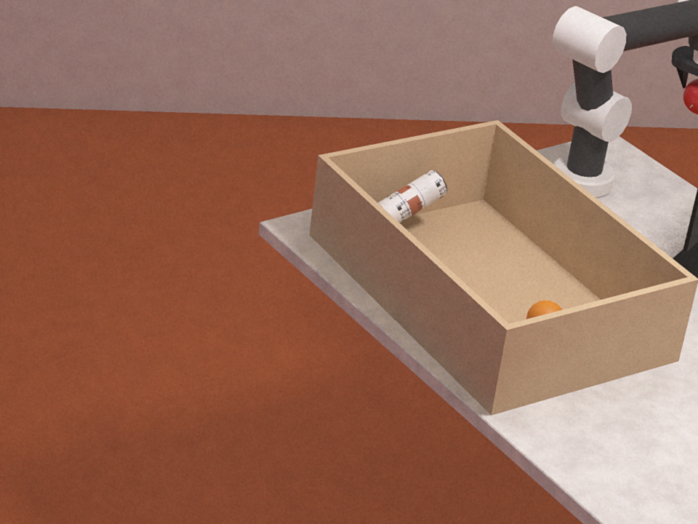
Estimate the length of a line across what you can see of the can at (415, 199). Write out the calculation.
Physical span ≈ 5.1 cm
Opposite edges: (407, 185), (421, 209)
Span in the image = √((421 − 407)² + (209 − 185)²) = 28 px
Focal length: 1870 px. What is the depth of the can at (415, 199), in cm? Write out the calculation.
Depth = focal length × physical span / span in the image = 1870 × 5.1 / 28 = 340.6 cm
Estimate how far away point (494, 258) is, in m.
3.482
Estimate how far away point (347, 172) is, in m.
3.440
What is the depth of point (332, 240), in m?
3.415
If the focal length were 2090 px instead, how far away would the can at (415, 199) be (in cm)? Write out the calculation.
Depth = focal length × physical span / span in the image = 2090 × 5.1 / 28 = 380.7 cm
